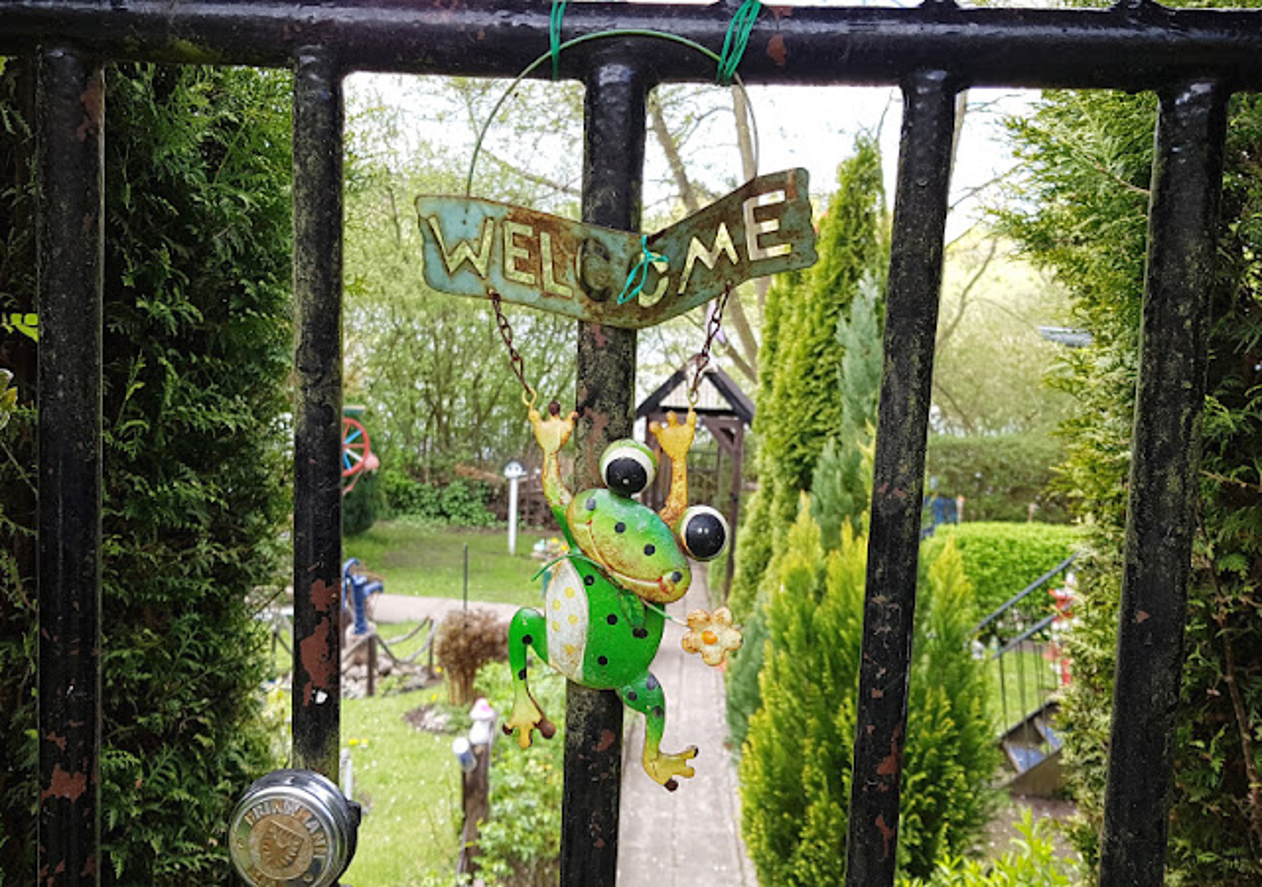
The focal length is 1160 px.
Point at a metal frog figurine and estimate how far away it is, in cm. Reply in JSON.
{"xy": [618, 584], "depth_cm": 75.3}
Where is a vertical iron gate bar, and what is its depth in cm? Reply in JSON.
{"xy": [318, 410], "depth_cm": 69.5}
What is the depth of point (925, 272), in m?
0.677
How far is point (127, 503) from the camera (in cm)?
98.0
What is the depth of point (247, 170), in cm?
105.1
